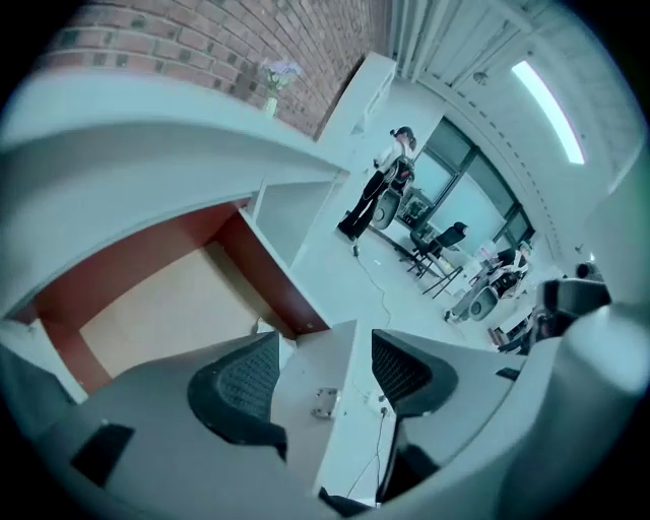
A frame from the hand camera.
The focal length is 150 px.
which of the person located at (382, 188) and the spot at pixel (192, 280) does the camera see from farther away the person located at (382, 188)
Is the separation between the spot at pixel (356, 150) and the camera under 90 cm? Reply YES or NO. NO
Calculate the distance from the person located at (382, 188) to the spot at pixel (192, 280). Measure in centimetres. approx. 172.9 cm
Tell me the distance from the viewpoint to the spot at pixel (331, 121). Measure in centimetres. approx. 126.1 cm
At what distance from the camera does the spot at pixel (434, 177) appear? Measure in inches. approx. 101.4 in
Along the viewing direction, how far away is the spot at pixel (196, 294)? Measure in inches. approx. 9.3 in
